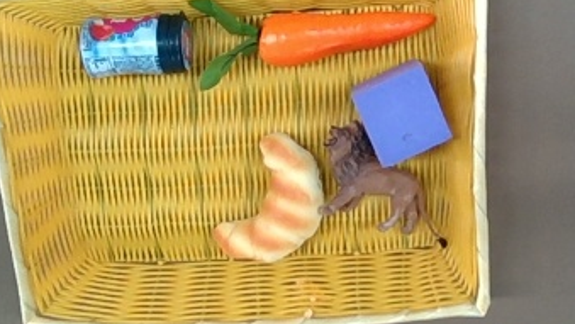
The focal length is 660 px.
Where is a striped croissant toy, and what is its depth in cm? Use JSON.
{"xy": [289, 216], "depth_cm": 54.0}
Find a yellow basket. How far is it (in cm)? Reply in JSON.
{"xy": [119, 168], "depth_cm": 57.3}
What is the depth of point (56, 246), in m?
0.567
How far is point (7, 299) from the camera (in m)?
0.601
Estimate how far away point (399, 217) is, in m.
0.549
